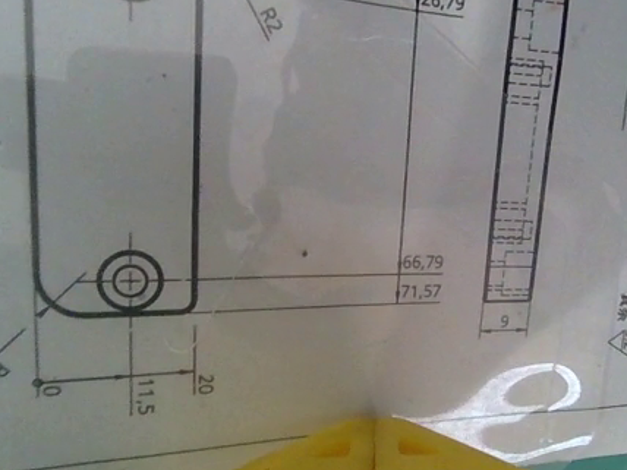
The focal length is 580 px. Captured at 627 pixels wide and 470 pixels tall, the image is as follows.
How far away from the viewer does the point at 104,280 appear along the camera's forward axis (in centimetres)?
8.1

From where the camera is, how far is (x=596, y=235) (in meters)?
0.097

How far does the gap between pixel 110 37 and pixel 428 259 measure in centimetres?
5.5

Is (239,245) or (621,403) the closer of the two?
(239,245)

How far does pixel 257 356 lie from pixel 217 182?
0.027 metres

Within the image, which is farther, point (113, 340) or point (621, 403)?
point (621, 403)

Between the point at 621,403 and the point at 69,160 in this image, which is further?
the point at 621,403

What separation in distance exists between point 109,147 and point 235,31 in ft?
0.074

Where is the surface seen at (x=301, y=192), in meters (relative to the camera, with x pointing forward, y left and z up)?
(0.085, 0.002, 0.006)

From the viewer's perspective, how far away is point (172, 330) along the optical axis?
0.084 meters

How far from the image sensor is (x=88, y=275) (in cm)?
8.0

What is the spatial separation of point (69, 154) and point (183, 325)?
2.8 centimetres

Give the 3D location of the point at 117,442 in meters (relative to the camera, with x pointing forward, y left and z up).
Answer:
(0.084, 0.028, -0.030)

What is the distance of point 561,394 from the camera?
10.1 centimetres

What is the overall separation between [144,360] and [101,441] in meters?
0.013

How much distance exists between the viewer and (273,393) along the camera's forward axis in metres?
0.088

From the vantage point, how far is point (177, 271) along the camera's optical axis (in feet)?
0.272

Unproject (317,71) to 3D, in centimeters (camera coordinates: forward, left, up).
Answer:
(8.1, -0.1, 2.3)

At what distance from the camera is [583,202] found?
0.311 feet

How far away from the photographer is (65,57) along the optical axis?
0.242 feet
